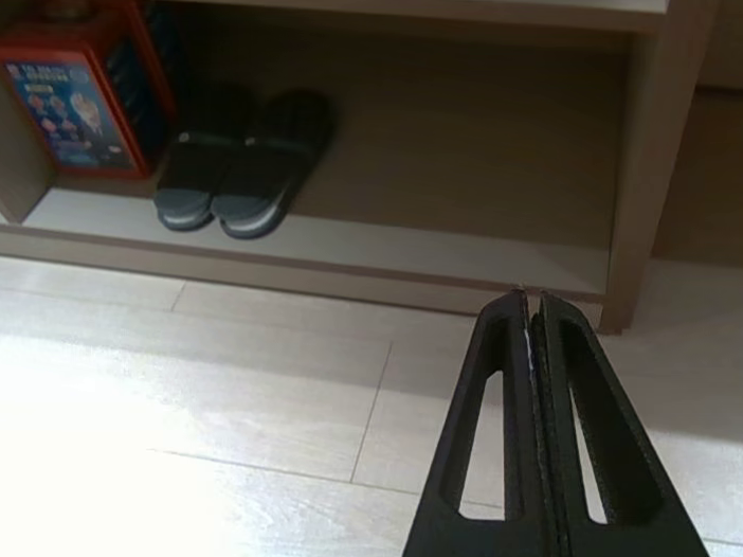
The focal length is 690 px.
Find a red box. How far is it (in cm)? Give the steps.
Pixel: (70, 63)
Endpoints: (32, 121), (146, 73)
Size in the image = √((146 − 32)² + (121 − 73)²) = 124 px
True size ≈ 15.9 cm
Distance from the camera = focal length × true size ÷ size in the image = 690 × 15.9 ÷ 124 = 88.5 cm
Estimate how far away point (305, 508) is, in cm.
76.5
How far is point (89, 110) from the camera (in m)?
0.88
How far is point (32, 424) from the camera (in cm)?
83.6
